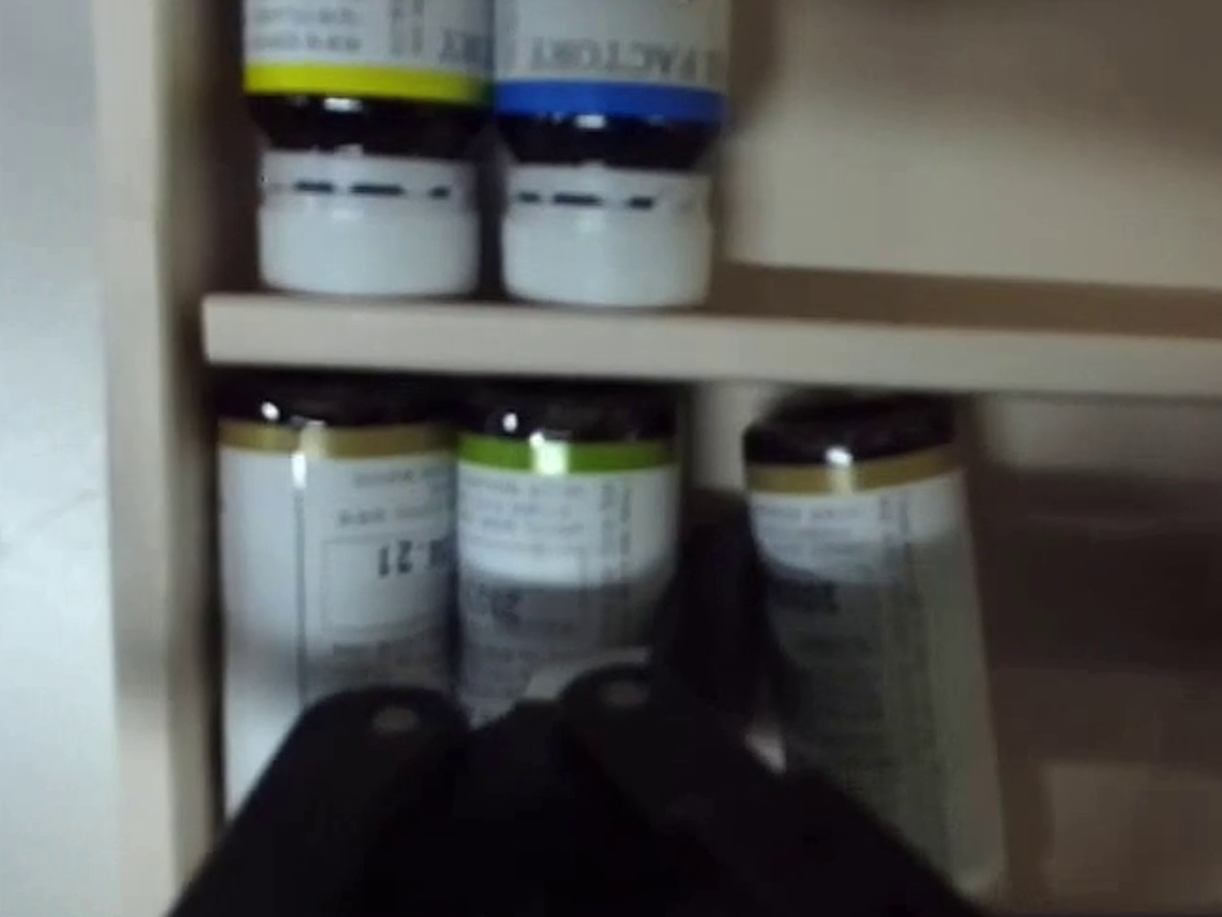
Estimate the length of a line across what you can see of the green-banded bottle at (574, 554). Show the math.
Real span ~ 2.2 cm
Endpoints: (459, 554), (676, 554)
Span in pixels = 676 - 459 = 217 px
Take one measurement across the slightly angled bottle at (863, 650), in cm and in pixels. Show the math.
Real span ~ 2.3 cm
Endpoints: (776, 661), (982, 637)
Span in pixels = sqrt((982 - 776)**2 + (661 - 637)**2) = 207 px
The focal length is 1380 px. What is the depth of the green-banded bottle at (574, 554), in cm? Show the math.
Depth = focal length * real span / span in pixels = 1380 * 2.2 / 217 = 14.0 cm
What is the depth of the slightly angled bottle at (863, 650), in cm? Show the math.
Depth = focal length * real span / span in pixels = 1380 * 2.3 / 207 = 15.3 cm
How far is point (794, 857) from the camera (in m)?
0.092
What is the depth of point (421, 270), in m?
0.136
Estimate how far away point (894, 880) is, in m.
0.090
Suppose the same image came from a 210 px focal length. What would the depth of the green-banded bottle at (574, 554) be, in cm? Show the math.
Depth = focal length * real span / span in pixels = 210 * 2.2 / 217 = 2.1 cm
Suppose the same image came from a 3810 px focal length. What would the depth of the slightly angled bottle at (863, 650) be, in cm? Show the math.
Depth = focal length * real span / span in pixels = 3810 * 2.3 / 207 = 42.3 cm
